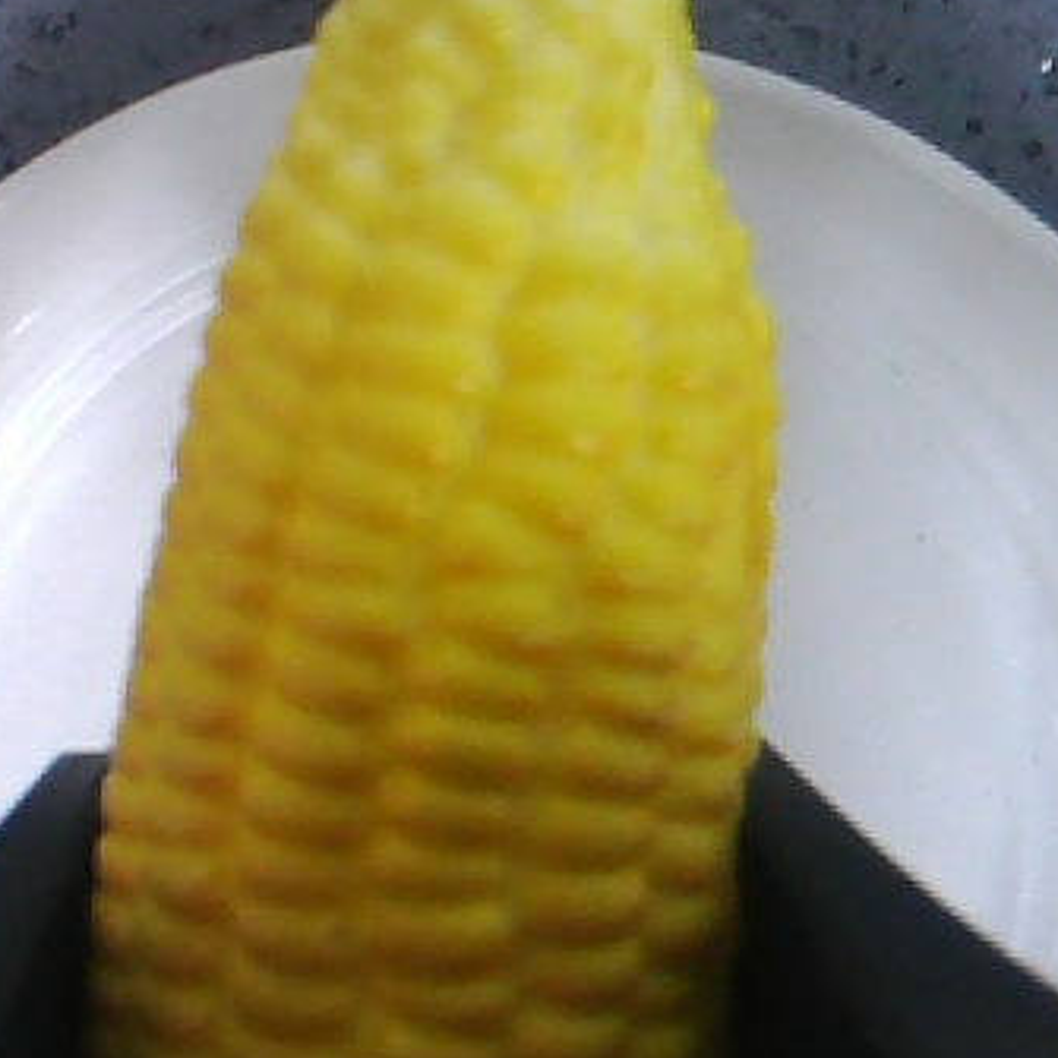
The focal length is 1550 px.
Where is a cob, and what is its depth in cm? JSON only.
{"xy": [412, 914], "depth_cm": 8.8}
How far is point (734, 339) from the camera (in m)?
0.10
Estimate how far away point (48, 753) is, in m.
0.21
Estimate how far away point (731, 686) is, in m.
0.10
